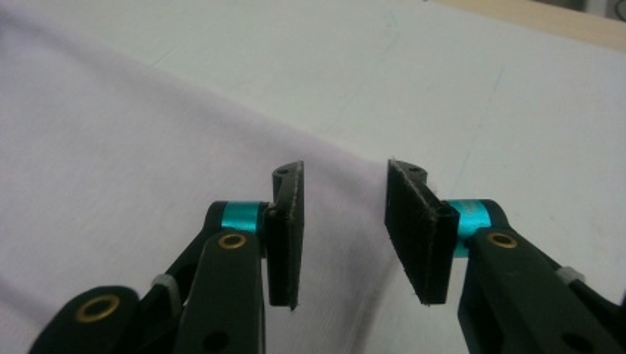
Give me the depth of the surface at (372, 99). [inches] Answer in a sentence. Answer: The surface at (372, 99) lies at roughly 7.5 in from the camera.
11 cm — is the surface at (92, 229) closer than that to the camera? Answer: No
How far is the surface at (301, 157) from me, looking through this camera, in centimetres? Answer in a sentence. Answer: From the lens, the surface at (301, 157) is about 17.1 cm away.
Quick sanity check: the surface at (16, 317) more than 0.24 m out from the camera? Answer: No
